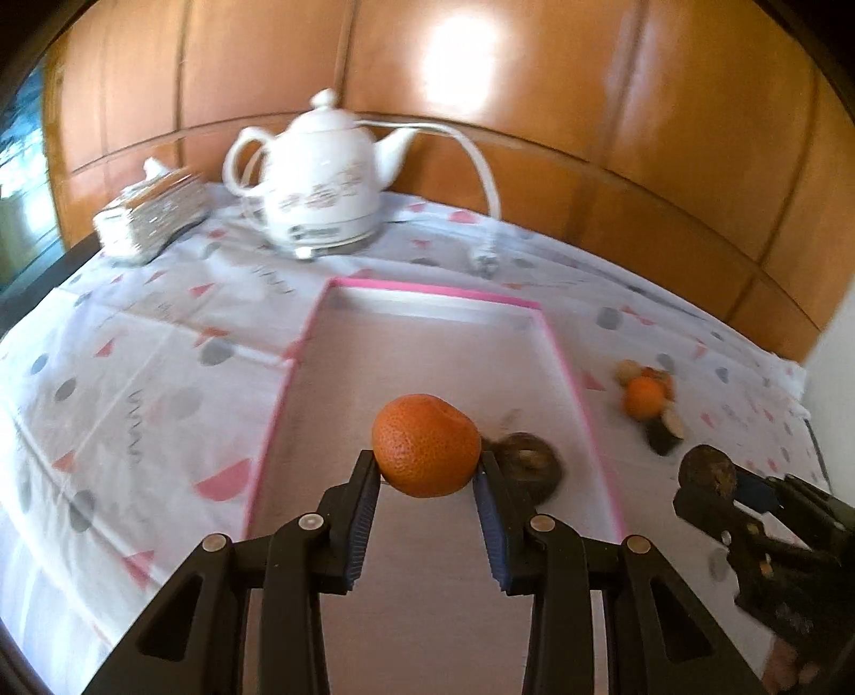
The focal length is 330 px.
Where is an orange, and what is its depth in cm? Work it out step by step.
Pixel: (426, 445)
Edge pixels: (372, 445), (480, 445)
Span in the image = 480 − 372 = 108 px
True span ≈ 3.6 cm
Depth = focal length × true span / span in the image = 330 × 3.6 / 108 = 11.0 cm
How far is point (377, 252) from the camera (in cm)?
36.8
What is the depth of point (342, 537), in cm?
7.0
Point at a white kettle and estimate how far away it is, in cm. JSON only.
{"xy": [325, 170], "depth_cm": 28.0}
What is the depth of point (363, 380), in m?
0.223
